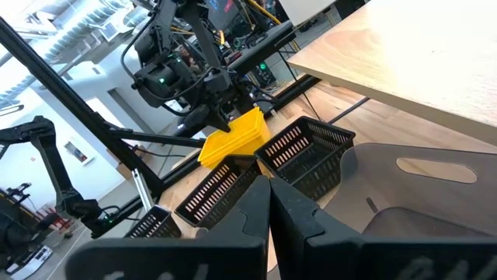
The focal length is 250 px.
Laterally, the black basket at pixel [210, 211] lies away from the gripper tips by 70 millimetres to the left.
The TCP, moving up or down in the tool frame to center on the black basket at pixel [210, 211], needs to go 193 millimetres down.
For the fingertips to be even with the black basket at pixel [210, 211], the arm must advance 247 millimetres.
